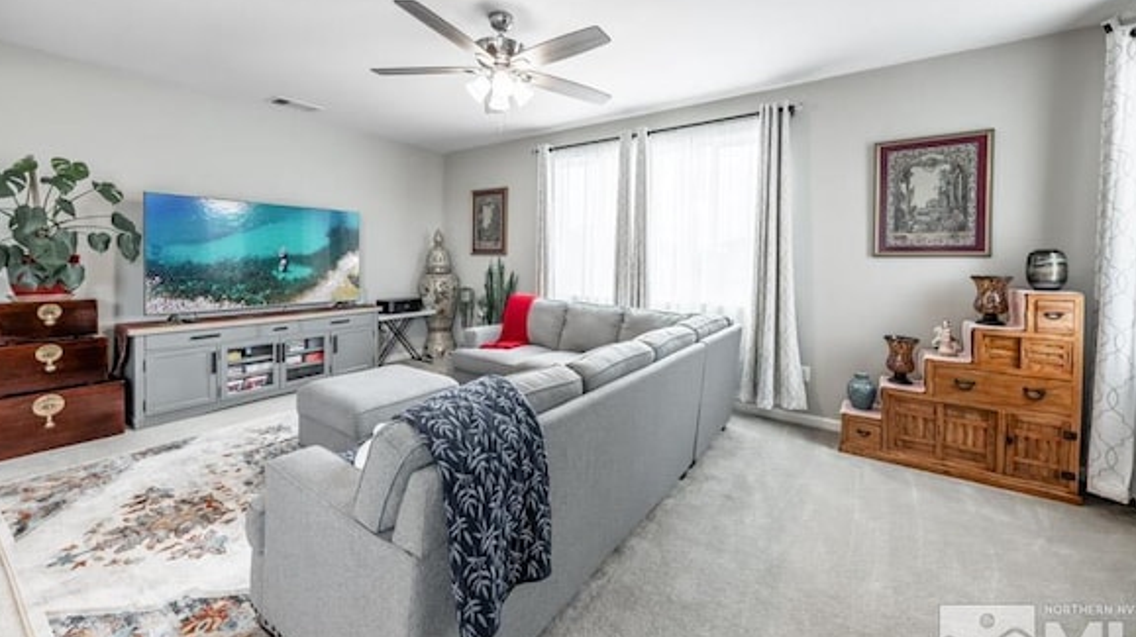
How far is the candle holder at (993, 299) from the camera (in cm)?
264.5
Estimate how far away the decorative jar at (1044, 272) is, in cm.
252.7
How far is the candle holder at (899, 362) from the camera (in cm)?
289.6
